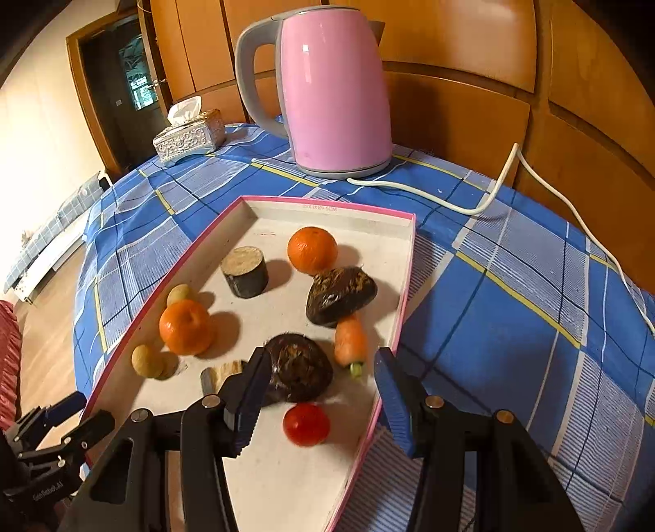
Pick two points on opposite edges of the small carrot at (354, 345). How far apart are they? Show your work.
Actual size ≈ 1.9 cm
Endpoints: (335, 344), (367, 346)
Apparent size = sqrt((367 - 335)^2 + (346 - 344)^2) = 32 px
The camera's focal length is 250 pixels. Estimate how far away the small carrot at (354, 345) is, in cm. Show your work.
Depth = focal length * actual size / apparent size = 250 * 1.9 / 32 = 14.8 cm
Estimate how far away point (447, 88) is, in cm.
26.3
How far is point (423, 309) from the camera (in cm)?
18.0
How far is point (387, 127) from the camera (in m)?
0.28
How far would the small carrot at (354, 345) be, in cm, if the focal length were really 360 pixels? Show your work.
Depth = focal length * actual size / apparent size = 360 * 1.9 / 32 = 21.4 cm
